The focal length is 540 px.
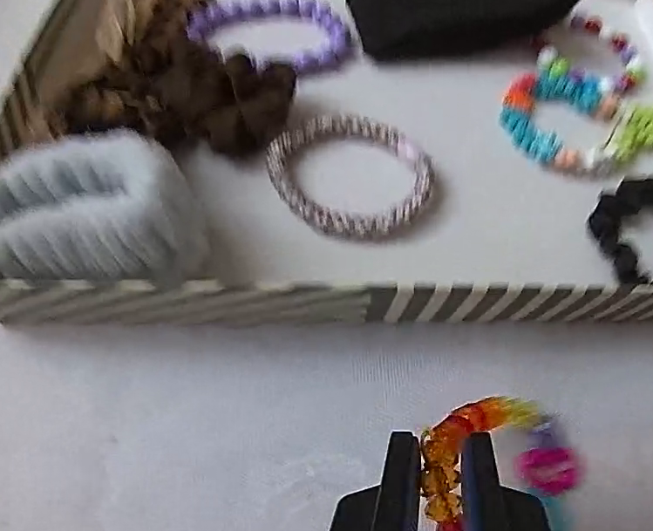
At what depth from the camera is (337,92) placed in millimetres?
228

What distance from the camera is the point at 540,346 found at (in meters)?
0.183

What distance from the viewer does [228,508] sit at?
0.520ft

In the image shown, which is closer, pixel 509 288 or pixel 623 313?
pixel 509 288

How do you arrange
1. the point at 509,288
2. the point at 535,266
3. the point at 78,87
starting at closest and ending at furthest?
the point at 509,288, the point at 78,87, the point at 535,266

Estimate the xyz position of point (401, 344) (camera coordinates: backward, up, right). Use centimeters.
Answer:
(-18.2, -2.7, 2.6)

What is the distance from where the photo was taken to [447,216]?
0.203 m

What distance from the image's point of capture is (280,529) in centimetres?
15.6

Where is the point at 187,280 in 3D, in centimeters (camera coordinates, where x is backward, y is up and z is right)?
(-17.1, -0.4, -4.6)

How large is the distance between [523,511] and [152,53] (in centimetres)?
21.5

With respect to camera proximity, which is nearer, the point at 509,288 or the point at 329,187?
the point at 509,288

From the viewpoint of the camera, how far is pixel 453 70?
9.33 inches

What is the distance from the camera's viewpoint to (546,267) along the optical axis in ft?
0.641

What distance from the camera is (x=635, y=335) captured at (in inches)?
7.28

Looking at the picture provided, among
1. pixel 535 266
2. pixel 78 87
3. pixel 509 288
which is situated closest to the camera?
pixel 509 288

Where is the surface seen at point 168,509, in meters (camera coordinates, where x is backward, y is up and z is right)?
(-0.158, -0.077, -0.055)

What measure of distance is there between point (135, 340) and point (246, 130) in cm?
8.7

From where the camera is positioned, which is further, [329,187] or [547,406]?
[329,187]

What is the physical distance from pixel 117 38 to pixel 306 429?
17.8 cm

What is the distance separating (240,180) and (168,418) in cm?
9.2

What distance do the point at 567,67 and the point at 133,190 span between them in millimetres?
207

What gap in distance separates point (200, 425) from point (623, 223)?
0.188 m

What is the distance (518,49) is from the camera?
0.246 m
